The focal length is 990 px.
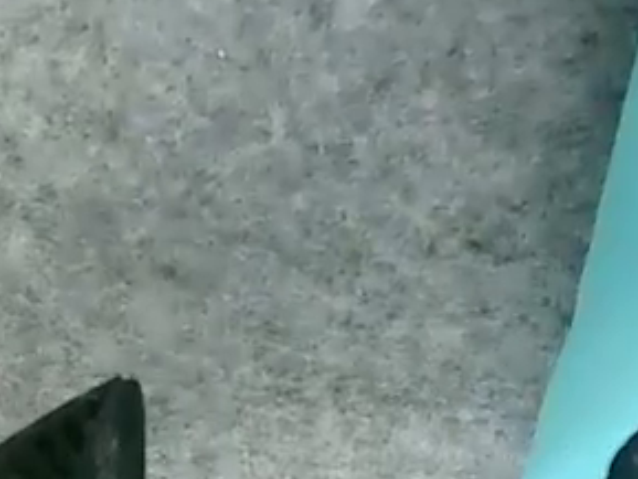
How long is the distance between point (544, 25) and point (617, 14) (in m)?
0.011

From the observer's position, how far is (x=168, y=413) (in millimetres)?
202

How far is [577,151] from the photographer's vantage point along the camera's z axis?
17.5 centimetres

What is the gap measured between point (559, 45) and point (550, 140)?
0.016 m

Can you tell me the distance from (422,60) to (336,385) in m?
0.067

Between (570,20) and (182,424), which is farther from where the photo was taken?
(182,424)

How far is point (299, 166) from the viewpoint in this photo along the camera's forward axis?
0.579 ft

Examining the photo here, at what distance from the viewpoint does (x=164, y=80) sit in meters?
0.169

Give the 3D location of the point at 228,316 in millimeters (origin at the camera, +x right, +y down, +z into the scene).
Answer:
(-17, 15, 191)

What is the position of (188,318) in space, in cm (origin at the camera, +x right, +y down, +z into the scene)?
(-2.5, 1.5, 19.1)

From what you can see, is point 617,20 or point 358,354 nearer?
point 617,20

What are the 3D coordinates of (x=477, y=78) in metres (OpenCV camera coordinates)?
(0.026, -0.027, 0.169)

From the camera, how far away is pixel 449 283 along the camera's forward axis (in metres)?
0.187

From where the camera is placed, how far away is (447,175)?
0.177 meters

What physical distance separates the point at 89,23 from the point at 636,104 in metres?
0.088

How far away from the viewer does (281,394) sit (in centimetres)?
19.9

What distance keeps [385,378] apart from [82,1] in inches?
3.60

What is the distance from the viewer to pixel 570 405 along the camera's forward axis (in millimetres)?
174

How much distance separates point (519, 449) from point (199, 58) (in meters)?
0.102

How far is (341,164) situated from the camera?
17.6 cm

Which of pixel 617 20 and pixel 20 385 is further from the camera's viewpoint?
pixel 20 385
